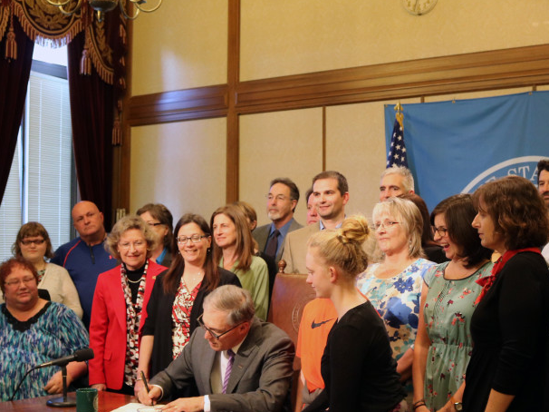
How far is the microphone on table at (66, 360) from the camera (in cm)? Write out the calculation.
Endpoints: (32, 368), (93, 352)
True span ≈ 24.4 cm
Span in pixels = √((93 − 32)² + (368 − 352)²) = 63 px
Focal length ≈ 740 px
Depth = focal length × true span ÷ span in pixels = 740 × 24.4 ÷ 63 = 286.6 cm
